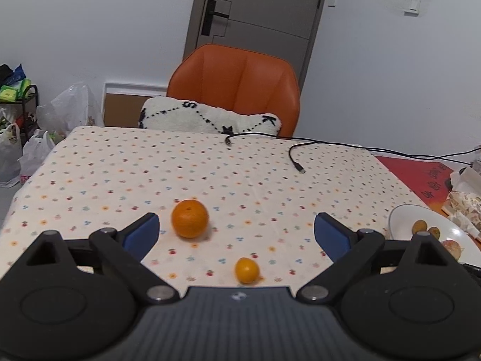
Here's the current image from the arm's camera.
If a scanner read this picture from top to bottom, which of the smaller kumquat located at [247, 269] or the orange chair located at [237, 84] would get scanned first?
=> the orange chair
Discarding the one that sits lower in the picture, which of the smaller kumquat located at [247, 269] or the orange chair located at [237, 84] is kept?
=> the orange chair
